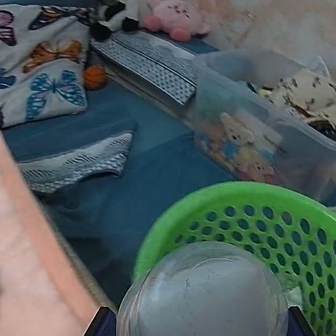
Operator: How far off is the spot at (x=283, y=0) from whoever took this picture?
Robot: 0.82m.
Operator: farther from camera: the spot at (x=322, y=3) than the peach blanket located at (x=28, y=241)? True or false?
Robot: True.
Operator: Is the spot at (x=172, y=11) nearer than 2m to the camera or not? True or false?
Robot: True.
